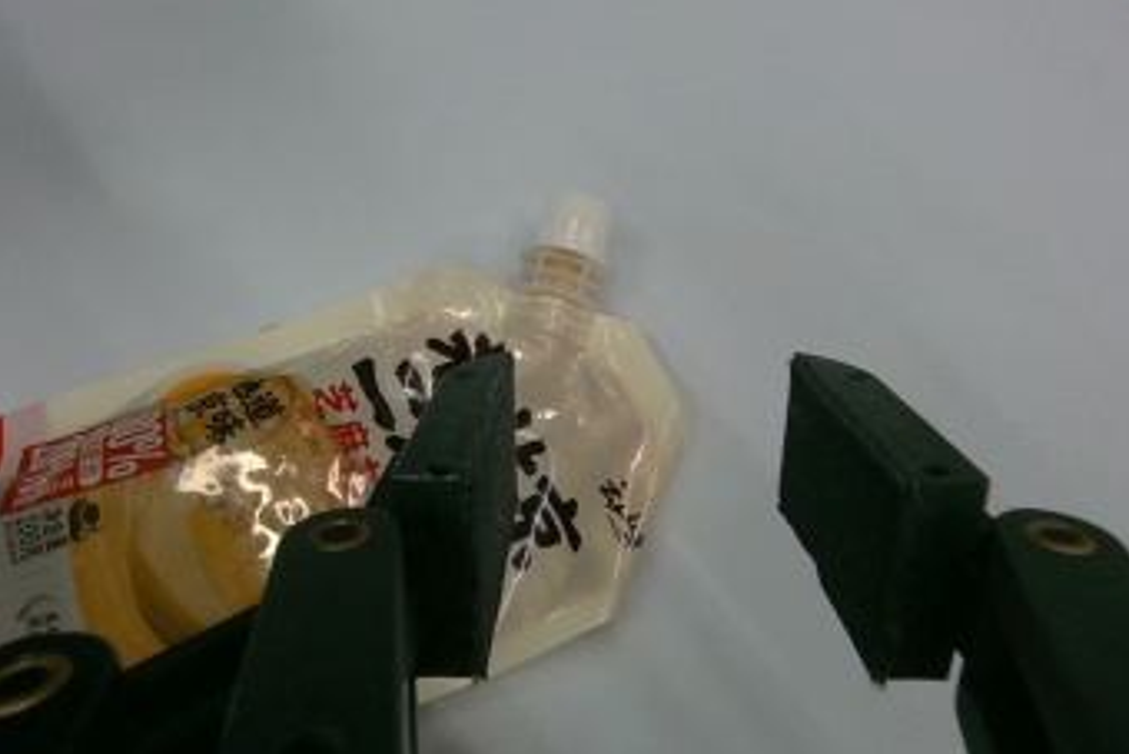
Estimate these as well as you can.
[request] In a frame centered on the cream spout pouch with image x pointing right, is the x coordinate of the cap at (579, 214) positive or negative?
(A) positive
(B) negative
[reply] (A) positive
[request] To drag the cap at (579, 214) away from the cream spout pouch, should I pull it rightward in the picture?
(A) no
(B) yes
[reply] (B) yes
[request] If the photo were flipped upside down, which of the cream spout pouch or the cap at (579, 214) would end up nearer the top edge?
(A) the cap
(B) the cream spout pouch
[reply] (B) the cream spout pouch
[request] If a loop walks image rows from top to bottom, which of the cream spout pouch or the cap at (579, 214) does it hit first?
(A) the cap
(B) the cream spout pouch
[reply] (A) the cap
